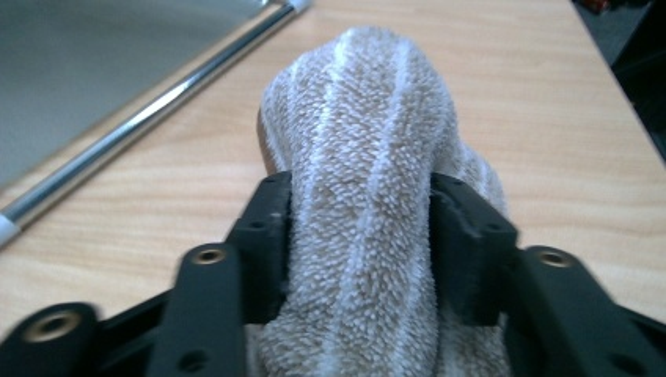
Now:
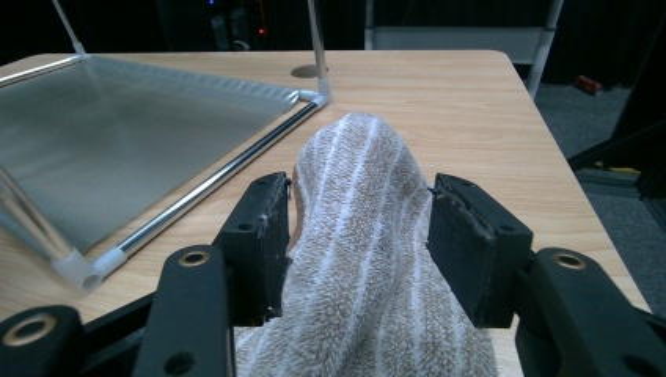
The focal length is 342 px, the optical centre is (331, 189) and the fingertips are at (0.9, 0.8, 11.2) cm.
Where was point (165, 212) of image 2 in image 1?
[74, 164]
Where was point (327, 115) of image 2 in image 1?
[309, 25]
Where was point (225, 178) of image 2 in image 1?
[164, 111]
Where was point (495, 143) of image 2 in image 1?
[533, 72]
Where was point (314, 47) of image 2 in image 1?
out of view
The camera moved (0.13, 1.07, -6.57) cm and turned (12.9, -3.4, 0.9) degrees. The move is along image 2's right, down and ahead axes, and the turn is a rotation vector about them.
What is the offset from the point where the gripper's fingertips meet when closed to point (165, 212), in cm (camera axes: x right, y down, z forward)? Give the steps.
Match in image 1: (74, 164)
Lens distortion: small
With the camera's turn undone = (74, 164) rotated by (-12.9, 3.4, -0.9) degrees = (102, 245)
Shift in x = 102 − 165 = -63 px
Pixels from centre = 102 − 331 = -229 px
Depth = (focal length × move right − pixels from centre × move ahead) / shift = (342 × 0.13 − (-229) × (-6.57)) / (-63) = (44.46 − 1504.53) / (-63) = -1460.07 / (-63) = 23.2 cm
Right of the camera = (x − centre x) × depth / focal length = (165 − 331) × 23.2 / 342 = -11.3 cm
Down from the camera = (y − centre y) × depth / focal length = (212 − 189) × 23.2 / 342 = 1.6 cm
Offset = (right, down, depth) − fingertips = (-11.3, 1.6, 23.2) − (0.9, 0.8, 11.2) = (-12.2, 0.8, 12.0) cm
If I closed now, would that point be between the fingertips? no
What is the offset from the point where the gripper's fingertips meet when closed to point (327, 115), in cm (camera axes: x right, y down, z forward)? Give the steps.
Match in image 1: (309, 25)
Lens distortion: small
With the camera's turn undone = (309, 25) rotated by (-12.9, 3.4, -0.9) degrees = (329, 112)
Shift in y = 112 − 115 = -3 px, too small to triangulate
Depth ≈ 33.8 cm
Right of the camera = (x − centre x) × depth / focal length = (327 − 331) × 33.8 / 342 = -0.4 cm
Down from the camera = (y − centre y) × depth / focal length = (115 − 189) × 33.8 / 342 = -7.3 cm
Offset = (right, down, depth) − fingertips = (-0.4, -7.3, 33.8) − (0.9, 0.8, 11.2) = (-1.3, -8.1, 22.6) cm
If I closed now, would that point be between the fingertips? no
